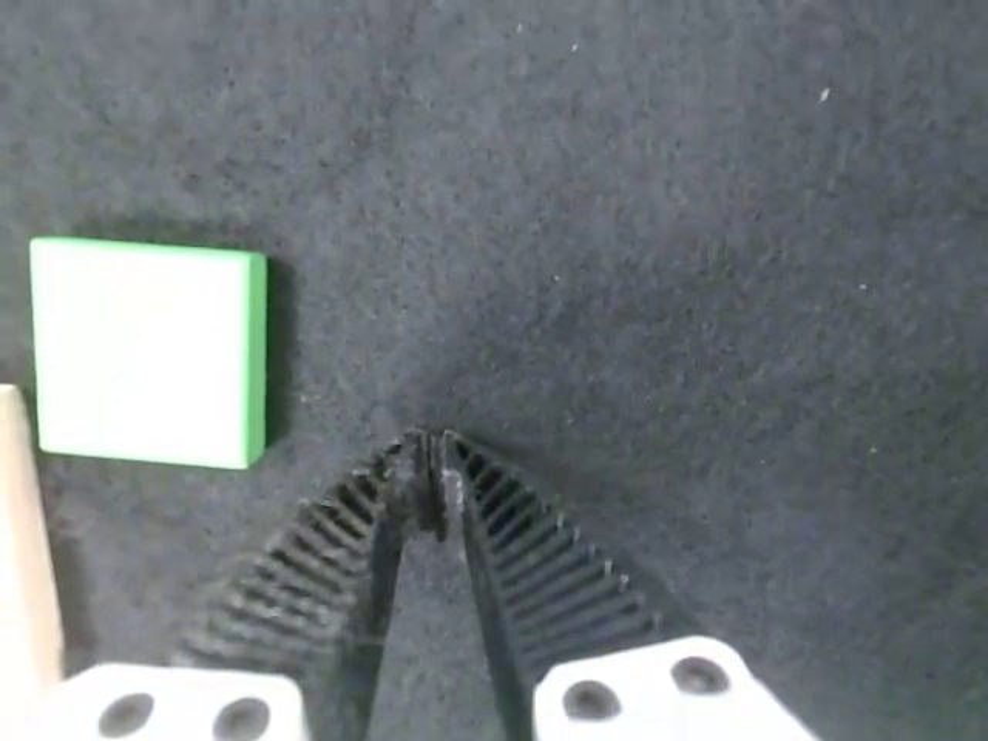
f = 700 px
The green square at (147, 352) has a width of 0.037 m.
